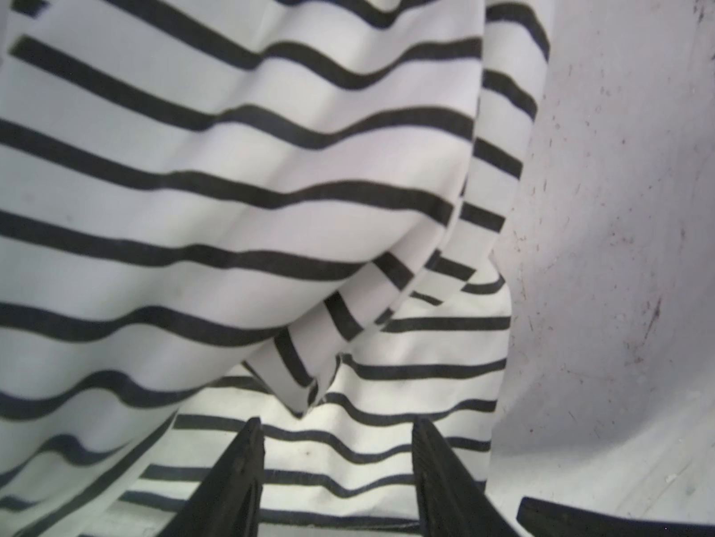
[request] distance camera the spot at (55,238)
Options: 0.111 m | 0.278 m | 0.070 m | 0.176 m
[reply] 0.070 m
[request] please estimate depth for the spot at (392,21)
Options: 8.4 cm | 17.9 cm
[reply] 8.4 cm
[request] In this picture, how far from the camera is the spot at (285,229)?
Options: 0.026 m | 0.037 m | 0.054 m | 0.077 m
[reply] 0.077 m
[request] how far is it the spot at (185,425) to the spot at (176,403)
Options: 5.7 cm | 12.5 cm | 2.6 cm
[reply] 5.7 cm
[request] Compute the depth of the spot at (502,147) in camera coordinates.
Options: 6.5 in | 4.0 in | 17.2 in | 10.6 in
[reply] 4.0 in
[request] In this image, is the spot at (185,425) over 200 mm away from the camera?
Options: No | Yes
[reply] No
